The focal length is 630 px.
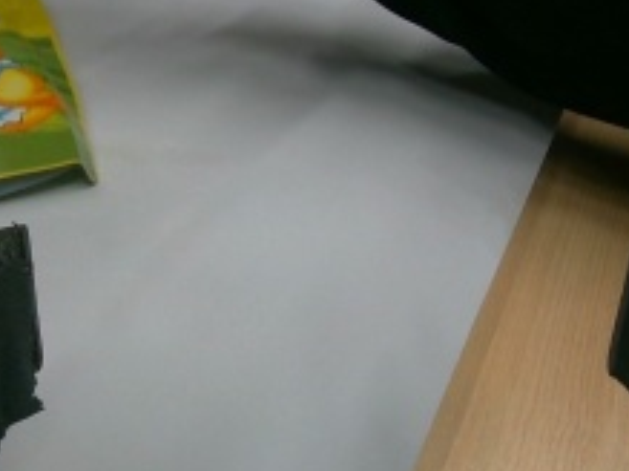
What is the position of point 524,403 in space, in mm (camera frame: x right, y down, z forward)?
(71, 58, 219)

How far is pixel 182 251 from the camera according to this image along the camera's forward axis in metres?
0.215

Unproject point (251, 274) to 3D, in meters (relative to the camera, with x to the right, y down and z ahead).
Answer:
(-0.022, 0.013, 0.213)

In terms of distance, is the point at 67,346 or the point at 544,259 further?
the point at 544,259

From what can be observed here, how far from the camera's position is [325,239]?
0.763 ft

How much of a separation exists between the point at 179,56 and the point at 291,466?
0.218 meters

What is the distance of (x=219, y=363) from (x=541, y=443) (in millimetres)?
108

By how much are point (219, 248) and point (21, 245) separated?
13.7cm

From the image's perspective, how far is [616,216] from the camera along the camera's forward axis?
309 millimetres

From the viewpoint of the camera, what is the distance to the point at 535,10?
26.3cm

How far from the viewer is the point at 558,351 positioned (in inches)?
9.40

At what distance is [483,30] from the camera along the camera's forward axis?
28.0cm

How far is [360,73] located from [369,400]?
0.636 feet

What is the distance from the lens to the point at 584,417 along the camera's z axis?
0.718ft

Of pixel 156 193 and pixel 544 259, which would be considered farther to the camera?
pixel 544 259

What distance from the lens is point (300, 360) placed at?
192 millimetres

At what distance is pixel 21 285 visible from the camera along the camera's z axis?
0.267 ft

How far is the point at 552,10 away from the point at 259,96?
0.130 meters

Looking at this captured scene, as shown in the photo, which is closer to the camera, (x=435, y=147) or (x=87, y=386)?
(x=87, y=386)

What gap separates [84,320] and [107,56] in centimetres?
16.3

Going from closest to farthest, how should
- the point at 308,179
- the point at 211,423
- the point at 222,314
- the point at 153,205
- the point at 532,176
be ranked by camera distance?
the point at 211,423, the point at 222,314, the point at 153,205, the point at 308,179, the point at 532,176

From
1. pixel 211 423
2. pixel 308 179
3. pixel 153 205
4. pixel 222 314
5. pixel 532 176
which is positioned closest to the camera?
pixel 211 423

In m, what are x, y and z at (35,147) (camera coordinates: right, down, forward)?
(-0.100, -0.031, 0.216)
